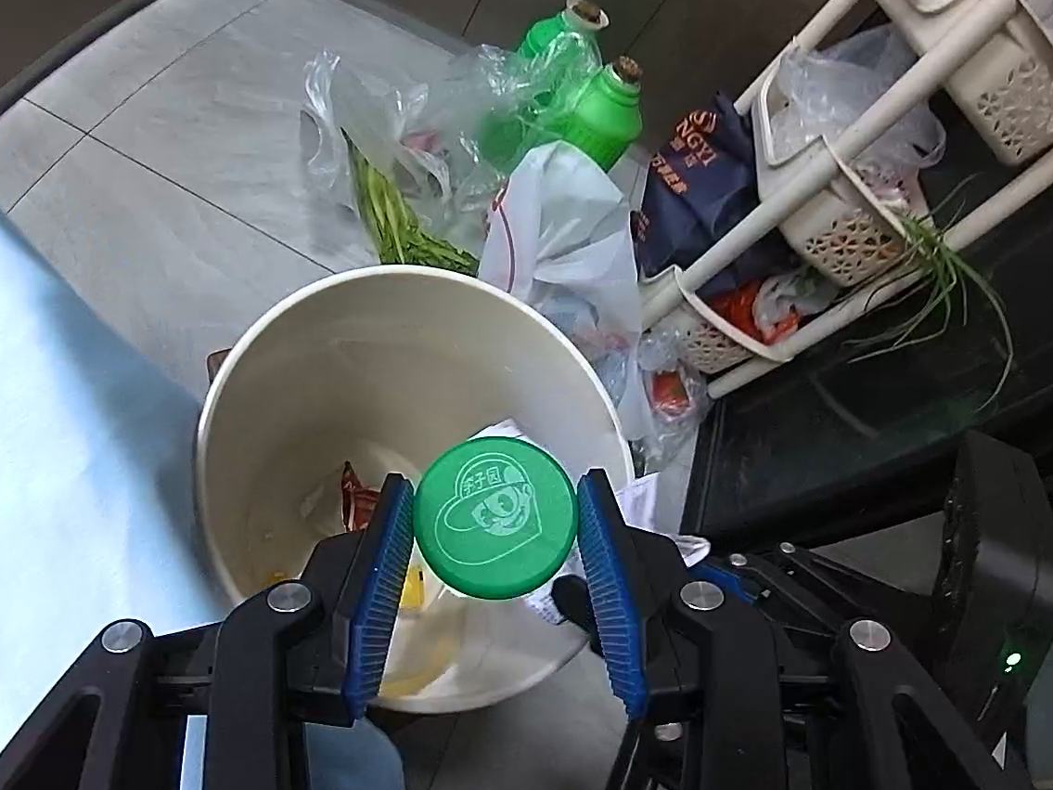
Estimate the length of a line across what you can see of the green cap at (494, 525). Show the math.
Actual size ≈ 3.6 cm
Endpoints: (494, 436), (494, 601)
Size in pixels = 601 − 436 = 165 px
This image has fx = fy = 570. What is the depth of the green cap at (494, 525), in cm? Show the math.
Depth = focal length × actual size ÷ size in pixels = 570 × 3.6 ÷ 165 = 12.4 cm
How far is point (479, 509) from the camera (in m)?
0.119
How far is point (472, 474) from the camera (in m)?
0.123
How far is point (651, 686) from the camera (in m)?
0.065
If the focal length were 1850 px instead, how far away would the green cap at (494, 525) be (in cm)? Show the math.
Depth = focal length × actual size ÷ size in pixels = 1850 × 3.6 ÷ 165 = 40.4 cm
